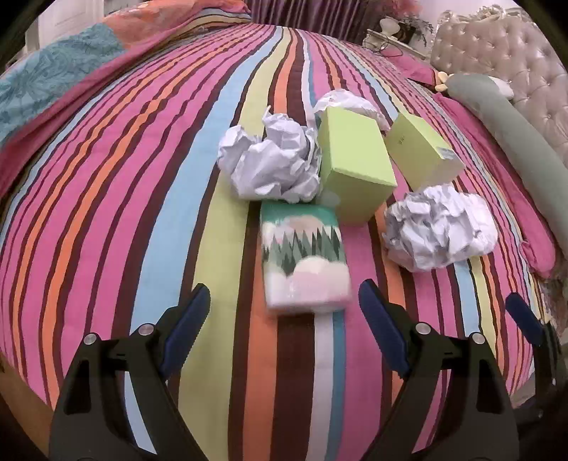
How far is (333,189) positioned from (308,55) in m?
0.525

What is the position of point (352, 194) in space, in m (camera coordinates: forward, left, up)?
(0.139, -0.046, 0.024)

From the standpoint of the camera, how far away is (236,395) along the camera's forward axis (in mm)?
97

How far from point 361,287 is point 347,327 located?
3.7 centimetres

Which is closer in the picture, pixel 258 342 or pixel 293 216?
pixel 258 342

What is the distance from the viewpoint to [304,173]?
131 mm

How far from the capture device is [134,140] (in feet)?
0.592

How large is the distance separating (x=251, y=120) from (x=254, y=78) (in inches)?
5.41

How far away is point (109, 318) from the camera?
0.331 ft

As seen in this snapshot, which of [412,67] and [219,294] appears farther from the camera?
[412,67]

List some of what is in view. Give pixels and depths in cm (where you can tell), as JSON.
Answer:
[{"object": "crumpled paper ball", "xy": [270, 160], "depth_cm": 12.5}, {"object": "striped bed", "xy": [124, 213], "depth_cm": 13.9}, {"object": "tufted headboard", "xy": [515, 64]}]

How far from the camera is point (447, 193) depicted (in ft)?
0.421

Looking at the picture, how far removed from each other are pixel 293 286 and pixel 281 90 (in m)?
0.287

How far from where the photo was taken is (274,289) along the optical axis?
0.111 meters

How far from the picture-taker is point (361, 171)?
0.128 m

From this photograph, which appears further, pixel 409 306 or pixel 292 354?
pixel 409 306

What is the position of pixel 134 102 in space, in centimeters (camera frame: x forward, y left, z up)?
(22.0, 21.5, 18.4)

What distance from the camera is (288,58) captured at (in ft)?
1.249
